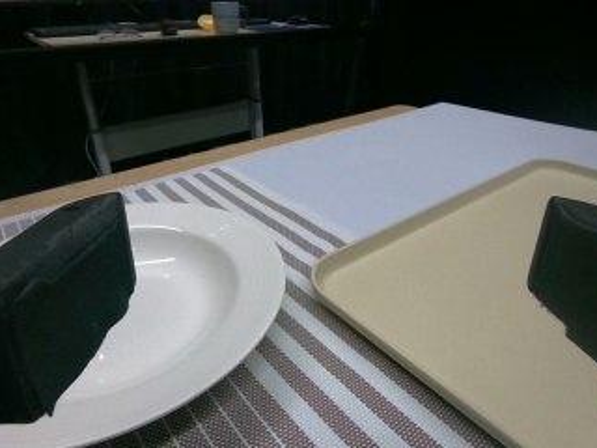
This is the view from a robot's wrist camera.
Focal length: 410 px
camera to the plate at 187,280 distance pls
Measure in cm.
approx. 29.3 cm

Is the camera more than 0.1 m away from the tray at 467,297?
yes

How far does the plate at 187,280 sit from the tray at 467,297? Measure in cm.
approx. 19.7 cm

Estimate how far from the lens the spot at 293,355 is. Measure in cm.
approx. 23.7 cm

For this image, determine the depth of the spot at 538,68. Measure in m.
approx. 0.791 m

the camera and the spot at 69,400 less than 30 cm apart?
yes

